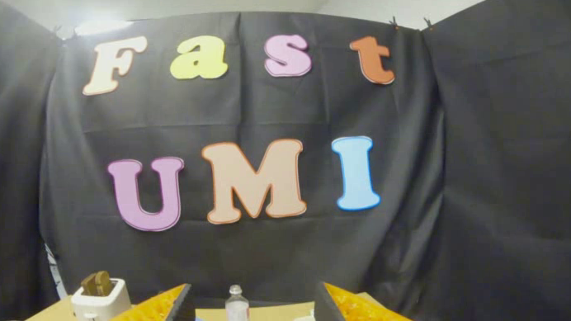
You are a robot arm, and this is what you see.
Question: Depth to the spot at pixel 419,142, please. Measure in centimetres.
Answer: Roughly 91.1 cm.

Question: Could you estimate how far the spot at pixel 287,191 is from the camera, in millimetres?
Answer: Roughly 893 mm.

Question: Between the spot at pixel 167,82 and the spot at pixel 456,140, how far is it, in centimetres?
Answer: Roughly 113.0 cm.

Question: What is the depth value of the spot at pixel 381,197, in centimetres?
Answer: Roughly 90.7 cm.

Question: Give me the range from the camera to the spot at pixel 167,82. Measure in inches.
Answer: Roughly 36.9 in.

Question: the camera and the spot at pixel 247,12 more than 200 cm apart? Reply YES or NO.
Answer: NO.

